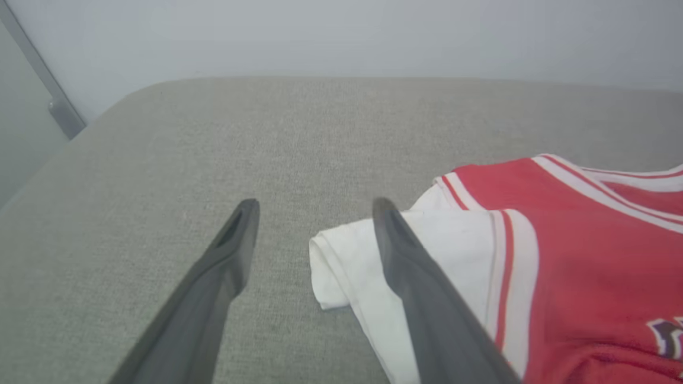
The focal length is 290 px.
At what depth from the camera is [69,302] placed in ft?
0.543

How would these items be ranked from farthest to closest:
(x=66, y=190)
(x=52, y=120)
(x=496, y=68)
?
(x=52, y=120) → (x=496, y=68) → (x=66, y=190)

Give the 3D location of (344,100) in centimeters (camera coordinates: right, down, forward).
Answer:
(0.3, -10.4, 32.6)

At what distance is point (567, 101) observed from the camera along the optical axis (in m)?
0.326

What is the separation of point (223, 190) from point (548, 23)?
0.560 metres

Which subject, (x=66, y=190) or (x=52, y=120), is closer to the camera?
(x=66, y=190)

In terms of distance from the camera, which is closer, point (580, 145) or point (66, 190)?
point (66, 190)

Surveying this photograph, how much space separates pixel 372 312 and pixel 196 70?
0.571 meters

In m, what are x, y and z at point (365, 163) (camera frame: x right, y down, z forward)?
(0.020, -0.025, 0.244)

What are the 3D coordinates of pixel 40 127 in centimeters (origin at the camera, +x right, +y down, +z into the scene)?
(-64.0, -13.7, 55.3)

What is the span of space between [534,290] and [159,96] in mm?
416

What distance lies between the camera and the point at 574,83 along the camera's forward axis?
528mm

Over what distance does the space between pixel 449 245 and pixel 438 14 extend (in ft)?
1.470

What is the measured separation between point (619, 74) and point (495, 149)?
1.578ft

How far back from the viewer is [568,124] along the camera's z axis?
0.945ft

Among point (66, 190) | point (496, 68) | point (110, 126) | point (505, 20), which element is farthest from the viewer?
point (496, 68)

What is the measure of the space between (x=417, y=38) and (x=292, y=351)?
50.5 centimetres

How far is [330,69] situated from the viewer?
0.527m

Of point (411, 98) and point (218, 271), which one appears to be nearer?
point (218, 271)

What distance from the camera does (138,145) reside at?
0.271m

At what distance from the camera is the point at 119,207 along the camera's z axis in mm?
215

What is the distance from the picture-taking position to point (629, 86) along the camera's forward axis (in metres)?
0.526

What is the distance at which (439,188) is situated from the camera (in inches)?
8.54
